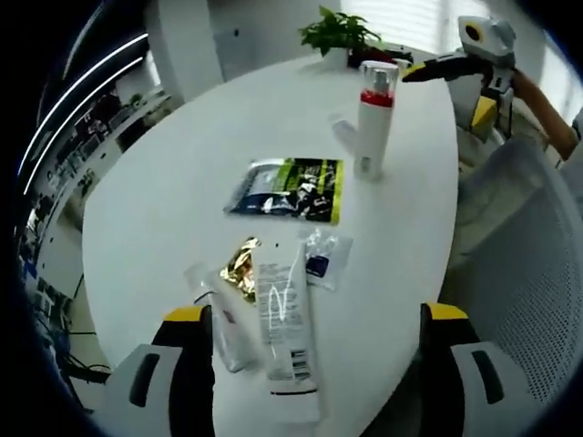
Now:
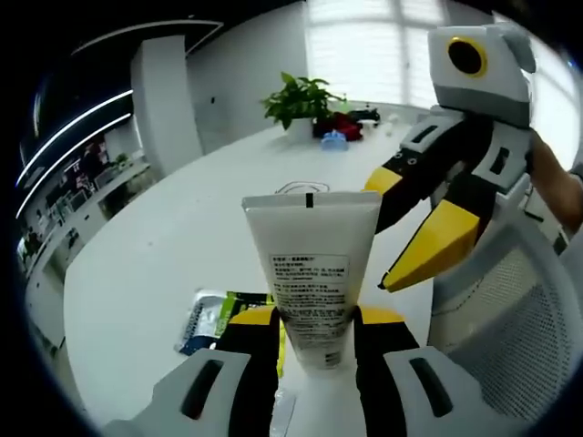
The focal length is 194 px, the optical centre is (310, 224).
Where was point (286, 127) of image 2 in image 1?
[323, 54]
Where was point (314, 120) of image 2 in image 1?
[350, 52]
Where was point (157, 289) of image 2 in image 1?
[203, 169]
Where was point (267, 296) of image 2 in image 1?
[323, 161]
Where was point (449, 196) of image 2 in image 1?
moved
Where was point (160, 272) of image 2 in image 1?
[207, 156]
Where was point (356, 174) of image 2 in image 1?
hidden
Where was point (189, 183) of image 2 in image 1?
[226, 96]
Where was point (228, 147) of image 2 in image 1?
[260, 70]
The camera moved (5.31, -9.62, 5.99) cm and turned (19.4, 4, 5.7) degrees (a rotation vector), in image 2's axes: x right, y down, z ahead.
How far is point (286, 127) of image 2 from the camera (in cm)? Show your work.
Match in image 1: (323, 54)
Lens distortion: too large to triangulate
Depth ~ 80.3 cm
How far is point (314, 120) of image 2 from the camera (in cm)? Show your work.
Match in image 1: (350, 52)
Lens distortion: too large to triangulate
Depth ~ 94.7 cm
